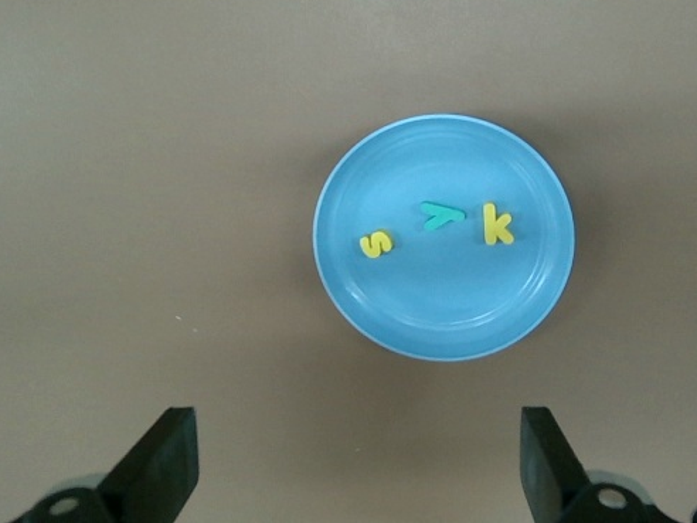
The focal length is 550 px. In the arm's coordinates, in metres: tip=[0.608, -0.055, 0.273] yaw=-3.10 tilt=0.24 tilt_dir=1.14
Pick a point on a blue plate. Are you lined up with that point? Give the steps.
Blue plate: at (445, 237)
Spot straight below the gripper: (420, 187)
Error right in the picture ~ 0.019 m
Error up in the picture ~ -0.040 m
Picture right, in the arm's axes = (cos(yaw), sin(yaw)) = (cos(-3.10), sin(-3.10)) = (-0.999, -0.042)
Picture up, in the arm's axes = (-sin(yaw), cos(yaw)) = (0.042, -0.999)
Move = error right * picture right + error up * picture up = 0.019 * (-0.999, -0.042) + (-0.040) * (0.042, -0.999) = (-0.021, 0.039) m
Goal = tip + move = (0.608, -0.055) + (-0.021, 0.039) = (0.587, -0.016) m
Length of the move = sqrt((-0.021)**2 + 0.039**2) = 0.044 m
Lined up (within 0.02 m)? 0.044 >= 0.02, so no
